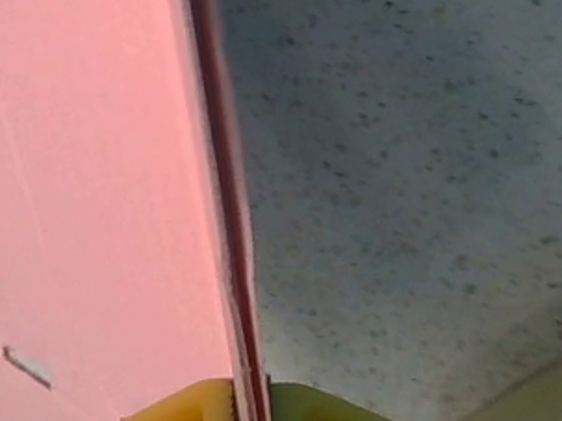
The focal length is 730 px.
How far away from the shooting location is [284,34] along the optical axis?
25.7 cm

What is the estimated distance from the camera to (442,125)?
0.253 metres

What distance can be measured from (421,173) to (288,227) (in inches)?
2.06

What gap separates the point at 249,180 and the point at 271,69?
4.2cm

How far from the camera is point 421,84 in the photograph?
9.91 inches

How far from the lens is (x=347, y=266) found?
270mm

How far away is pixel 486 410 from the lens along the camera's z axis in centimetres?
26.8

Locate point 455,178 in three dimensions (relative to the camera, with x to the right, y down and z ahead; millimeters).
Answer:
(61, -11, 256)

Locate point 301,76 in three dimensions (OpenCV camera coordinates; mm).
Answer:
(7, -48, 259)

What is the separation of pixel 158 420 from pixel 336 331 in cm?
20.0

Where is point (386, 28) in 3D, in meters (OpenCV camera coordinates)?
(0.037, -0.063, 0.250)

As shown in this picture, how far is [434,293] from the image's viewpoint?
26.6 centimetres

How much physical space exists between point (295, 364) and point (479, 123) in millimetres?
112

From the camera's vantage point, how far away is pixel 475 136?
25.2 centimetres

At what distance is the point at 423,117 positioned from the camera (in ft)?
0.833

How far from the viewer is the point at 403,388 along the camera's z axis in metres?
0.275
